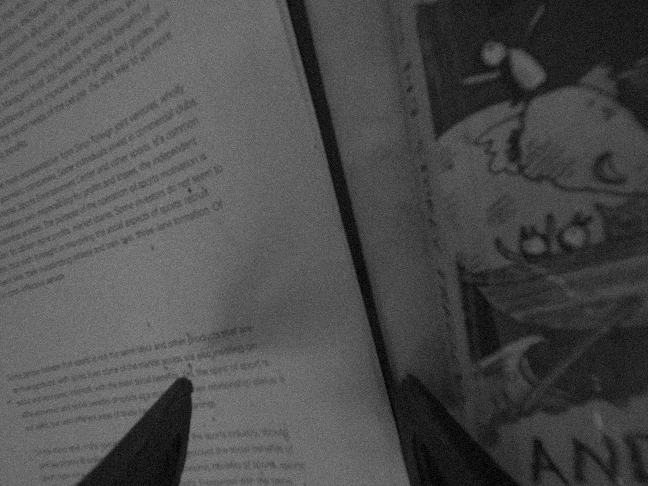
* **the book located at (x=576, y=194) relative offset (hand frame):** 5.9cm right, then 6.7cm up, then 0.6cm back
